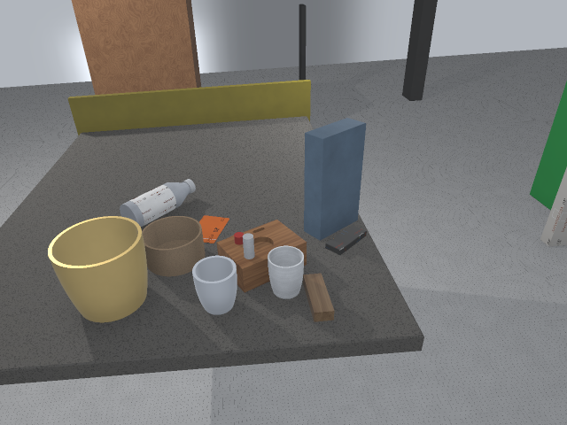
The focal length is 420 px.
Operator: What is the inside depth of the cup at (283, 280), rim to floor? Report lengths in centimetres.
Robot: 5.7cm
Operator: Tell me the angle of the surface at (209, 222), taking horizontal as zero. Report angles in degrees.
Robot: 0°
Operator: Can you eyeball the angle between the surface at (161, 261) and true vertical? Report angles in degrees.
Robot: 0°
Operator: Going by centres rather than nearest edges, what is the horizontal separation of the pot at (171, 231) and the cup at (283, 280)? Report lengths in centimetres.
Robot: 20.3cm
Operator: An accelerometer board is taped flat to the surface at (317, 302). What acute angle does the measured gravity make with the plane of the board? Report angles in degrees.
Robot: 90°
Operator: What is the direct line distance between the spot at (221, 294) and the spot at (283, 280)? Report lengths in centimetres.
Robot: 9.1cm
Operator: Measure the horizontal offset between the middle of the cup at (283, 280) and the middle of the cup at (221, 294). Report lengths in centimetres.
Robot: 10.3cm
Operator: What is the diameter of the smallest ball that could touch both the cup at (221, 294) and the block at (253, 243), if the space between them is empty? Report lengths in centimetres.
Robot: 1.3cm
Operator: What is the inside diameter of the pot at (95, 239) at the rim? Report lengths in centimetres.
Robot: 11.5cm
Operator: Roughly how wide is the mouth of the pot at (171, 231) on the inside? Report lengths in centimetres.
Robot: 9.4cm
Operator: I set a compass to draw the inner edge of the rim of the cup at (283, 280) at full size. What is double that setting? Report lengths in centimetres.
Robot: 4.7cm
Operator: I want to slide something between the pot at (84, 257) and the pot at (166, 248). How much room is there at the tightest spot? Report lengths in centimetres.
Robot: 1.5cm
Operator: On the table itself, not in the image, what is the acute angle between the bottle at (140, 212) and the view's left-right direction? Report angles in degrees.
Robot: 53°
